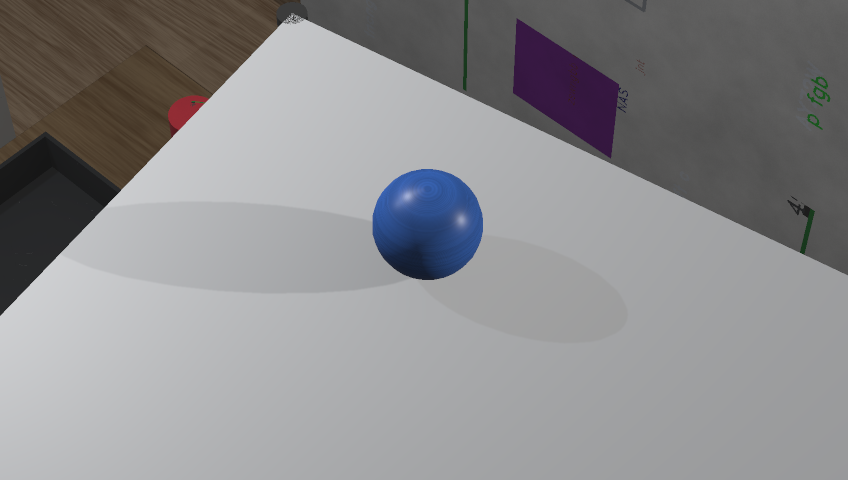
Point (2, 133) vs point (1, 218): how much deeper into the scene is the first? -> around 45 centimeters
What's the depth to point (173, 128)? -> around 117 centimeters
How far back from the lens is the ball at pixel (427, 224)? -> around 68 centimeters
